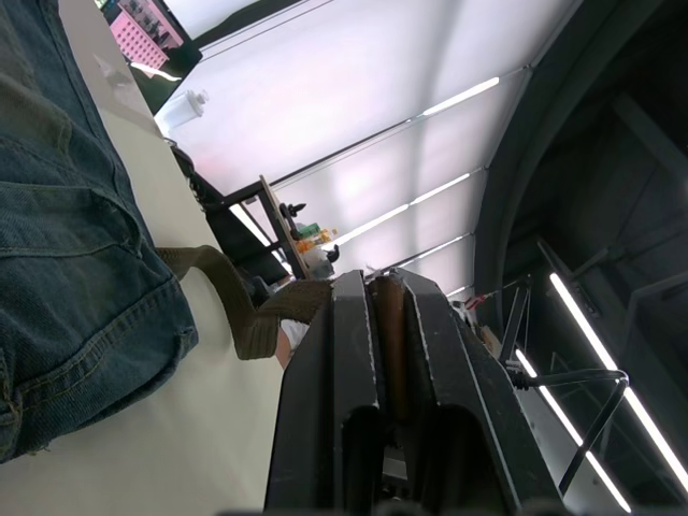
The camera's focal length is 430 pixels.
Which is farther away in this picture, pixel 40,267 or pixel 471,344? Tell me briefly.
Checking pixel 40,267 against pixel 471,344, the farther from the camera turns out to be pixel 40,267.
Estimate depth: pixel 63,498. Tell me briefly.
Pixel 63,498 is at a depth of 167 millimetres.
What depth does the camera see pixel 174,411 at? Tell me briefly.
Looking through the camera, pixel 174,411 is about 275 millimetres away.
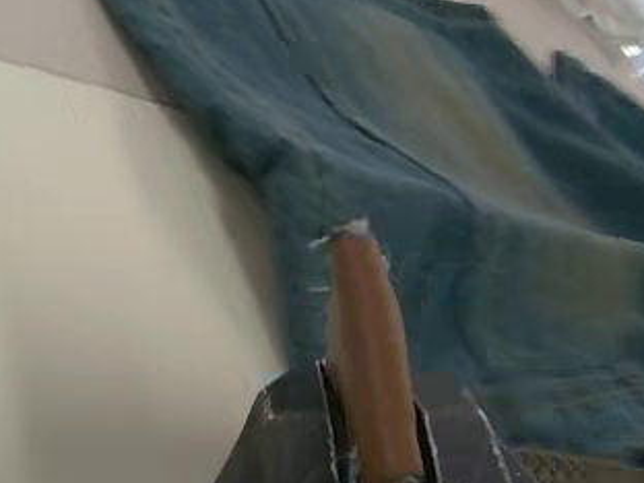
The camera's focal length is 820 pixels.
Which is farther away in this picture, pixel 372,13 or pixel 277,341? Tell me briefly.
Checking pixel 372,13 against pixel 277,341, the farther from the camera turns out to be pixel 372,13.
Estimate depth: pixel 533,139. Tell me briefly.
Pixel 533,139 is at a depth of 370 millimetres.
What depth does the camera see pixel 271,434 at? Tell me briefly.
Looking through the camera, pixel 271,434 is about 72 millimetres away.
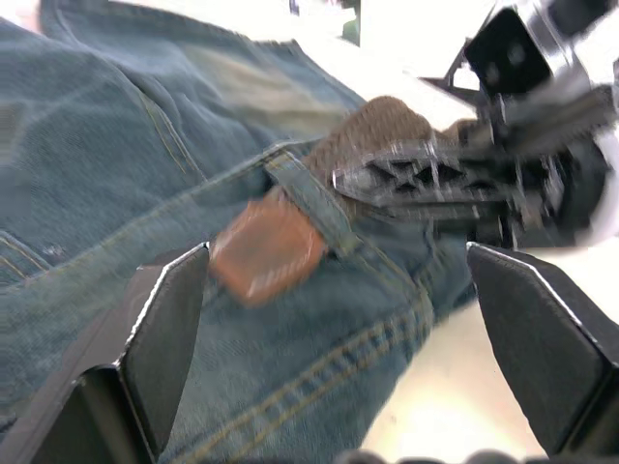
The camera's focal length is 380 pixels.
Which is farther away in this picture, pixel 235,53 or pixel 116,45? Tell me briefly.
Checking pixel 235,53 against pixel 116,45, the farther from the camera turns out to be pixel 235,53.
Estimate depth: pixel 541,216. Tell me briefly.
Pixel 541,216 is at a depth of 153 millimetres.
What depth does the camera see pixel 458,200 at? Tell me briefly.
Looking through the camera, pixel 458,200 is about 146 millimetres away.
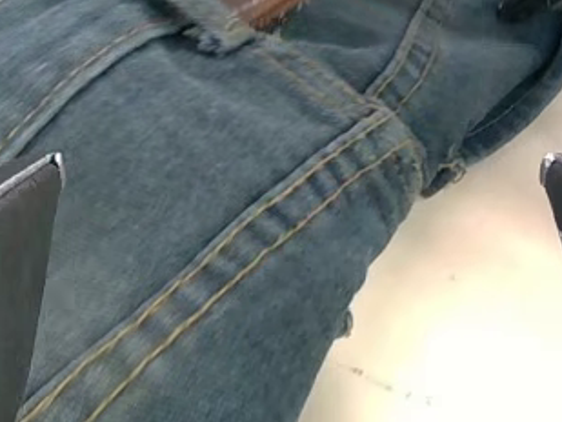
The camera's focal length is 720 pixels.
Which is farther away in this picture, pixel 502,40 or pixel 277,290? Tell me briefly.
Checking pixel 502,40 against pixel 277,290, the farther from the camera turns out to be pixel 502,40.
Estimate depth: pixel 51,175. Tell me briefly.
Pixel 51,175 is at a depth of 97 millimetres.
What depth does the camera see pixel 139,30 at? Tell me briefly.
Looking through the camera, pixel 139,30 is about 175 millimetres away.
